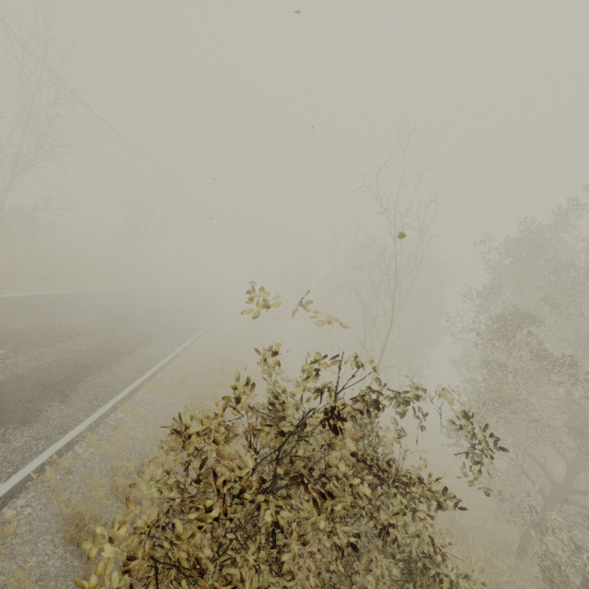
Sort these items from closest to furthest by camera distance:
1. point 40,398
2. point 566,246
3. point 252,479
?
point 252,479 → point 40,398 → point 566,246

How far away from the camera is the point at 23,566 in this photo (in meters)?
4.81

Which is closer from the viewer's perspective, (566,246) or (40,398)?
(40,398)

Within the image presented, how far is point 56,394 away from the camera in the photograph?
857 centimetres

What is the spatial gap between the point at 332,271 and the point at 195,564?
82.0 feet

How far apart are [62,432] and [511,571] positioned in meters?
16.5

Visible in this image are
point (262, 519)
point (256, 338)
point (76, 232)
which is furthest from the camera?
point (76, 232)

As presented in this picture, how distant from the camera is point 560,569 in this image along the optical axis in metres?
8.73

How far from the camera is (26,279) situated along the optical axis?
53.5ft

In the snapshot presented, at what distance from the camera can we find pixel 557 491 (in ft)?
39.4

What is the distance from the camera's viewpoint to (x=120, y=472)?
6.86 m

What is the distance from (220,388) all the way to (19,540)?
8.56m

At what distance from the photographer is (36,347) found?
10180 mm

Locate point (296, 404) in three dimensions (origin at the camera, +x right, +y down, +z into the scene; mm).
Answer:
(26, 1265, 3387)

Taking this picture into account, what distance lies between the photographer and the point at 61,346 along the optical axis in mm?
10992

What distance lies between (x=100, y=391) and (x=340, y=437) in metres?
9.23

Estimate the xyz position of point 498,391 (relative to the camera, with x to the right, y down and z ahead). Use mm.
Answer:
(7344, 3498, 10609)

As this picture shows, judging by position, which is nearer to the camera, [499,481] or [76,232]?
[499,481]

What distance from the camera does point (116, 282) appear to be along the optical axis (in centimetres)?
2452

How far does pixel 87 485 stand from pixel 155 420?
3.35 meters

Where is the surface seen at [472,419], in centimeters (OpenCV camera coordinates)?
(269, 188, 444)

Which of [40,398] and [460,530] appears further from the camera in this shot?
[460,530]
